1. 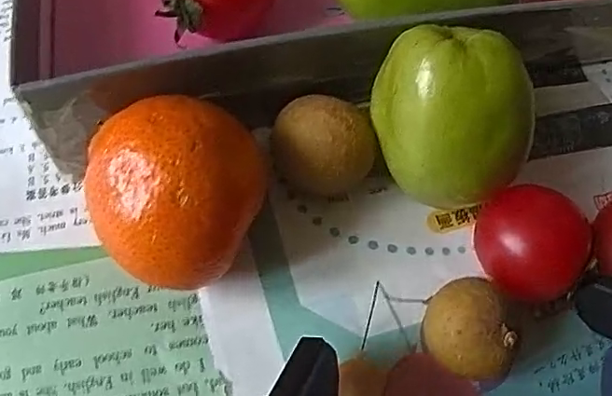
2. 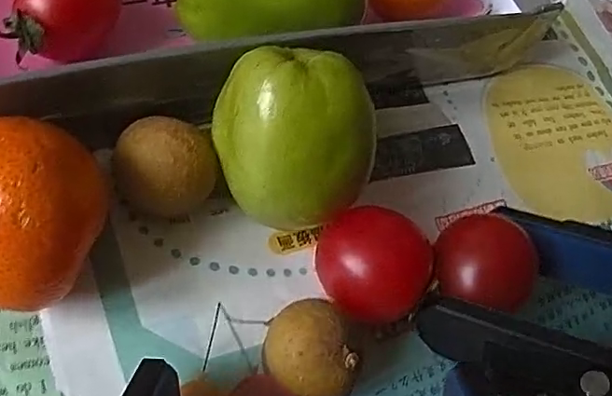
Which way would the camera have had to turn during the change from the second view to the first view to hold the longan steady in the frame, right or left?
right
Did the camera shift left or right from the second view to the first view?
left
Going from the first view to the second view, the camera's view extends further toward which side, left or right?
right
